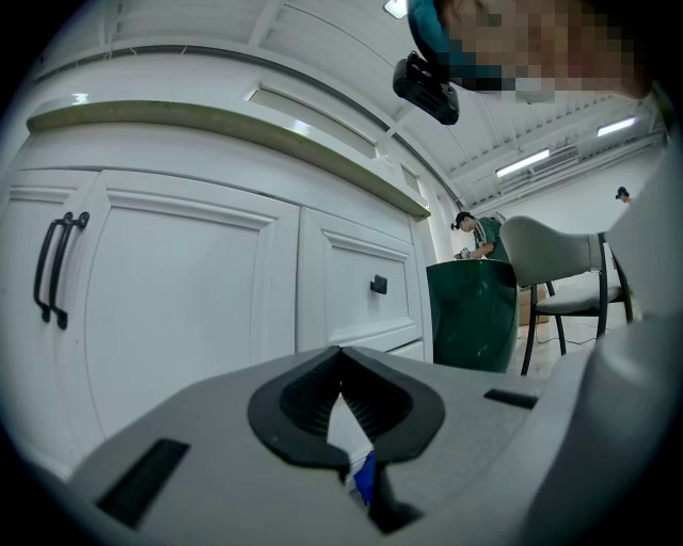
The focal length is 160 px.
Estimate the camera's range to the dark green bin at <472, 315>. 65.7 cm
Estimate the camera's range to the spot at pixel <465, 294>. 68.3 cm
Estimate the camera's range to the spot at pixel <319, 187>. 24.8 cm
